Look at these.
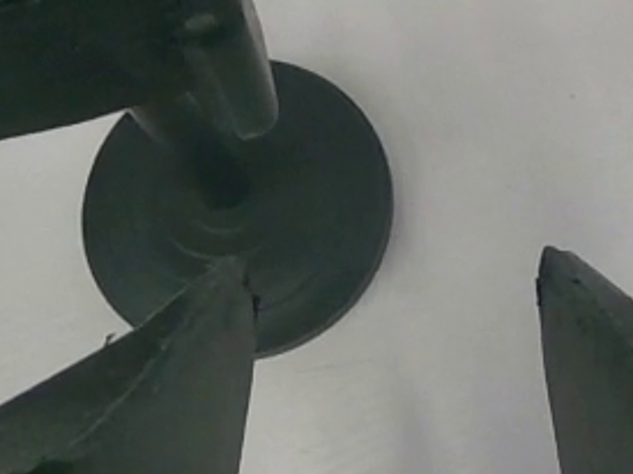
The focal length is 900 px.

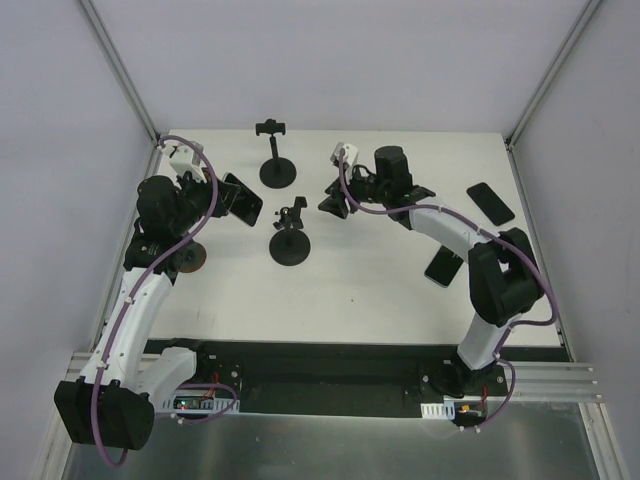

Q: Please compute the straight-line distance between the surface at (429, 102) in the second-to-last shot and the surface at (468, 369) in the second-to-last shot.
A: 10.1 cm
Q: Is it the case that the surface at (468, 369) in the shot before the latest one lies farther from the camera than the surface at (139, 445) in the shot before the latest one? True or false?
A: true
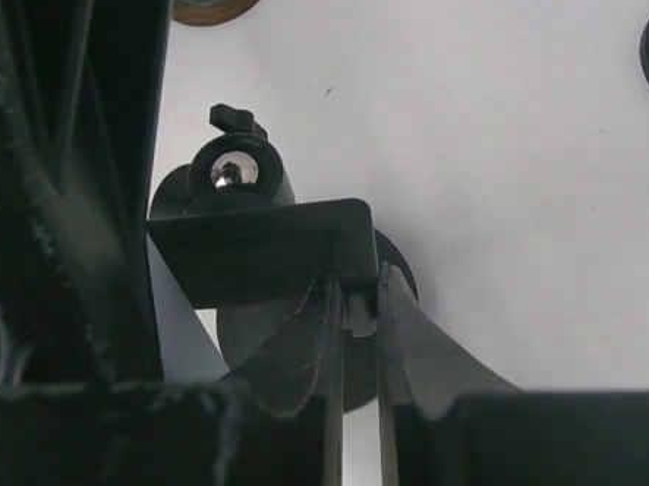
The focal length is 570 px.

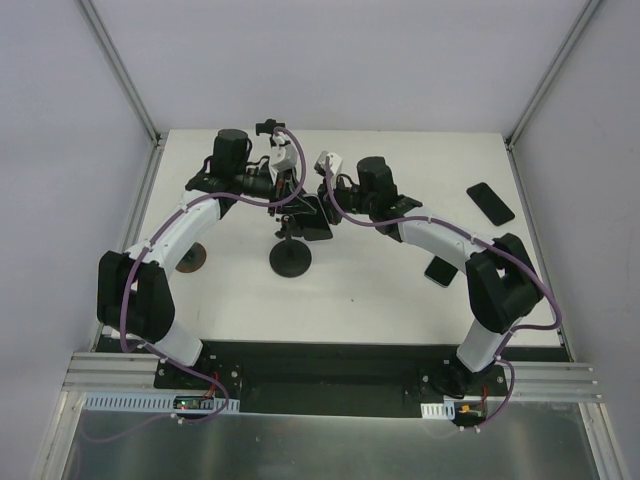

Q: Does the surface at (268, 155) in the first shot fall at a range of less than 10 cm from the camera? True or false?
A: false
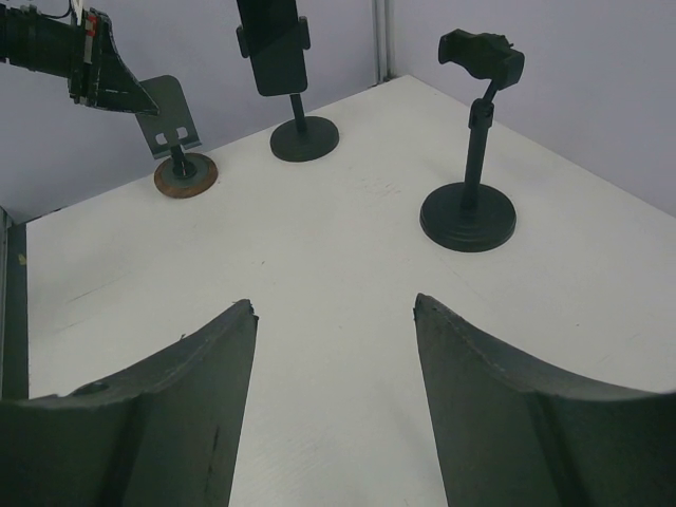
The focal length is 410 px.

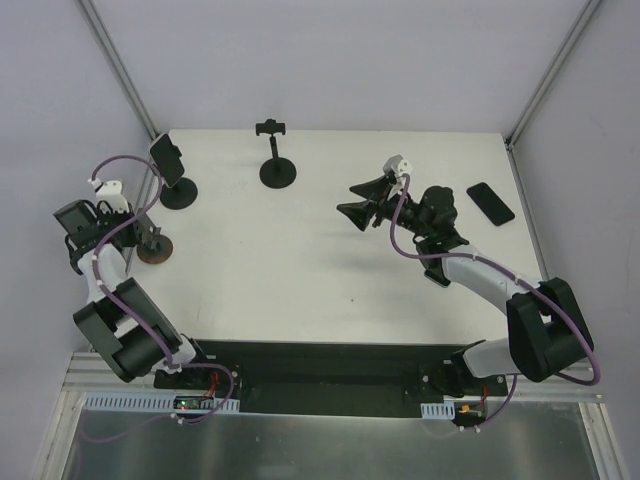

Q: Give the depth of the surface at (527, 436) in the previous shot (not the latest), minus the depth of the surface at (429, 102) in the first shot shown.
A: -27.3 cm
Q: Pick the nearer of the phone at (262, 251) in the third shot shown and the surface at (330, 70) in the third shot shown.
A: the phone at (262, 251) in the third shot shown
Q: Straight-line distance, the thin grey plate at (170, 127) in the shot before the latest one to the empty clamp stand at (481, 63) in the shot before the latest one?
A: 39.9 cm
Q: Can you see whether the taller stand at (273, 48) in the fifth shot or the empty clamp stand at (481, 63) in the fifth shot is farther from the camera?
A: the taller stand
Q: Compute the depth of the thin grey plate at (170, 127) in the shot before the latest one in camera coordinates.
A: 54.8 cm
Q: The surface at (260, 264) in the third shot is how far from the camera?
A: 14.2 cm
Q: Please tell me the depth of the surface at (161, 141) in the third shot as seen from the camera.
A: 39.0 cm
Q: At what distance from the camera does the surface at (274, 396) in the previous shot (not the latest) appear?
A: 38.1 cm
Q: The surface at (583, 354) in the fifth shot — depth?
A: 37.4 cm
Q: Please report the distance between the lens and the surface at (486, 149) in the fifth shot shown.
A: 60.0 cm
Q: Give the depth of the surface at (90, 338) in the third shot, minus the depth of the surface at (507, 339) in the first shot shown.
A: -23.2 cm
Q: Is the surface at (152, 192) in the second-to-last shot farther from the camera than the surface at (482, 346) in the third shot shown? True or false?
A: true
